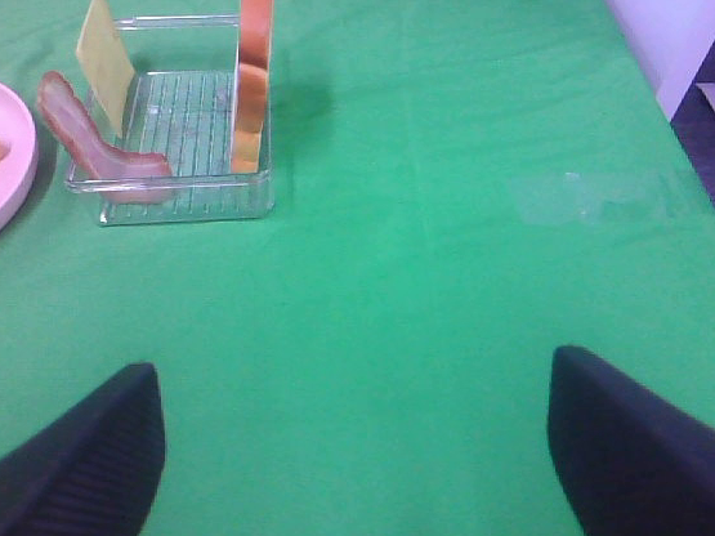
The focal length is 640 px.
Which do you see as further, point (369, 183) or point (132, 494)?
point (369, 183)

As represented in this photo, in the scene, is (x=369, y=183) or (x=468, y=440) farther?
(x=369, y=183)

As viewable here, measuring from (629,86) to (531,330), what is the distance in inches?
10.89

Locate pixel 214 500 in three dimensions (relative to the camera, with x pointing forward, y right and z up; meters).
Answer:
(0.342, -0.074, -0.120)

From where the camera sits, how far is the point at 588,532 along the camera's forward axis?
0.11 metres

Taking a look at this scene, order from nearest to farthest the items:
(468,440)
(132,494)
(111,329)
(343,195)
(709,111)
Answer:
1. (132,494)
2. (468,440)
3. (111,329)
4. (343,195)
5. (709,111)

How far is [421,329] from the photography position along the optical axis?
0.41 m

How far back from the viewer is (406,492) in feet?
1.14

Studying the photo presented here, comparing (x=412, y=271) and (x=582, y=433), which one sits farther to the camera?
(x=412, y=271)

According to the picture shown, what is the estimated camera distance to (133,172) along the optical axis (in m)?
0.45

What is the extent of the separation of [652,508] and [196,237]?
390 mm

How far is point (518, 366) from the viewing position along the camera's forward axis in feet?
1.29

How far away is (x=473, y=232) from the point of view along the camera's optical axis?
454 mm

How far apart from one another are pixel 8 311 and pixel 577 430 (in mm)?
389

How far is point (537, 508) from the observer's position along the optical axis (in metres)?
0.35

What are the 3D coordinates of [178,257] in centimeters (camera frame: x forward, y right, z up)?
(43.4, -12.1, 0.7)

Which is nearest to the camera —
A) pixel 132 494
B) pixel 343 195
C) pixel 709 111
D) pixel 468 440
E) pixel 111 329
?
pixel 132 494

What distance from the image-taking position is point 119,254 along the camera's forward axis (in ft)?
1.42

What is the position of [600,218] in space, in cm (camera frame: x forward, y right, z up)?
(46.6, 17.5, 3.6)

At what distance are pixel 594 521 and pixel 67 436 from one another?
0.08 meters

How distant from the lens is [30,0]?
606 millimetres

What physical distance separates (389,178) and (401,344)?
5.61 inches

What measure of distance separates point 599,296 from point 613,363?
4.8 centimetres
